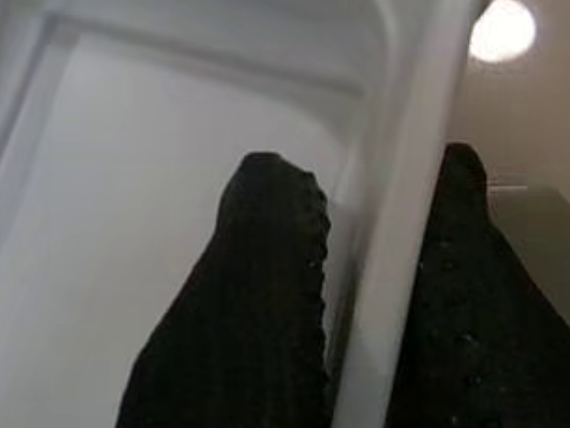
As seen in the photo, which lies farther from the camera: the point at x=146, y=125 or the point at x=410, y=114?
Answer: The point at x=146, y=125
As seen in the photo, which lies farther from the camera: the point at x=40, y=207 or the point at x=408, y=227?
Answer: The point at x=40, y=207
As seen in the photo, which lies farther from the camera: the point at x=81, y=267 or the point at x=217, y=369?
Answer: The point at x=81, y=267
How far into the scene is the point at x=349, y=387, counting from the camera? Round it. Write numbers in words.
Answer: Seven centimetres
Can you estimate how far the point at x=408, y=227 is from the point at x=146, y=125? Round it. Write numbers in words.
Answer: Seven centimetres
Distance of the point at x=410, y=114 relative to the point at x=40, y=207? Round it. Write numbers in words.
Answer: Eight centimetres
